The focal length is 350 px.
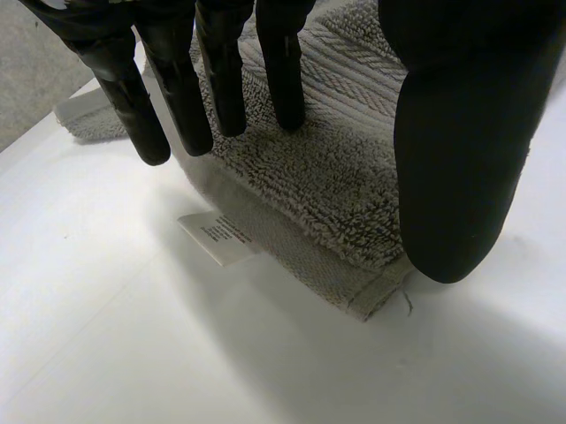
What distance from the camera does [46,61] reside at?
54.7 centimetres

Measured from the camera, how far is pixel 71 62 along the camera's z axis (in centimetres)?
56.6

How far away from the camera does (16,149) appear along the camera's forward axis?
0.52 m

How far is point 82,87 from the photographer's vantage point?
1.910ft

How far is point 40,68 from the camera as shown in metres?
0.55

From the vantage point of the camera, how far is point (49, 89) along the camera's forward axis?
22.10 inches

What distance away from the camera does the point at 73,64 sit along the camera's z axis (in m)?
0.57

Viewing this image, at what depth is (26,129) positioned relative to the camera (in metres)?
0.56

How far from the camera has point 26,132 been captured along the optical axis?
1.824ft
